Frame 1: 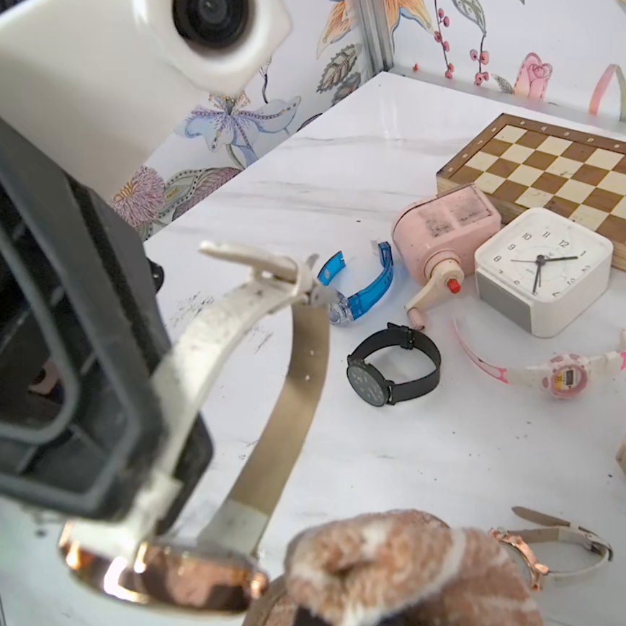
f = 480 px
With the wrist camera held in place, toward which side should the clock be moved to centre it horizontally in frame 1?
left
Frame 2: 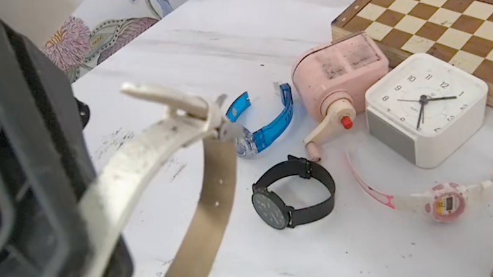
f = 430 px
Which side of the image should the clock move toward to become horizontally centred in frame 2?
left
